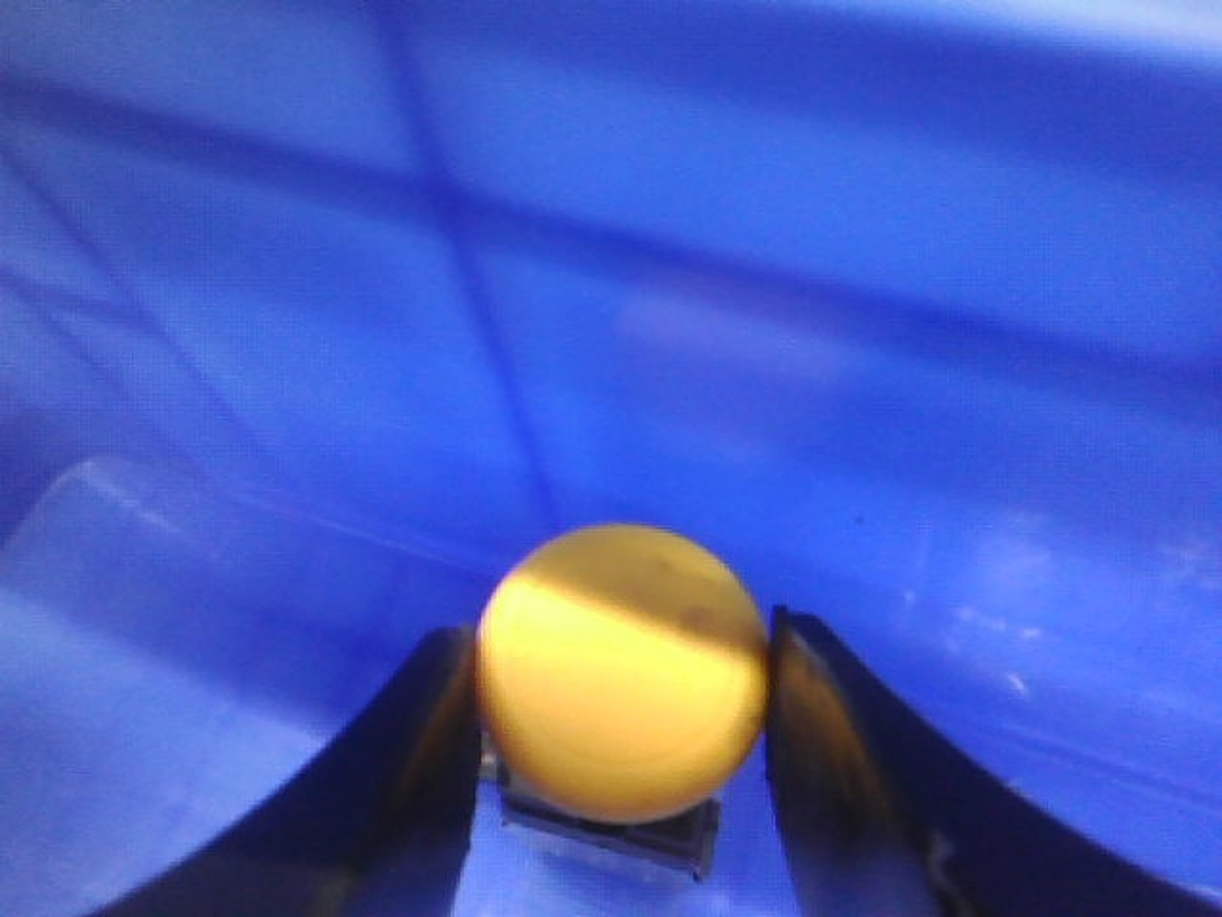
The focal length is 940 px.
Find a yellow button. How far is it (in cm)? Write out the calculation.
Pixel: (621, 660)
Opposite edges: (621, 524), (621, 824)
Apparent size = 824 − 524 = 300 px
True size ≈ 3.6 cm
Depth = focal length × true size / apparent size = 940 × 3.6 / 300 = 11.3 cm
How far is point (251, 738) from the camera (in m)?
0.195
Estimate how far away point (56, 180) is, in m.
0.118
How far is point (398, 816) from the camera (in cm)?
7.9
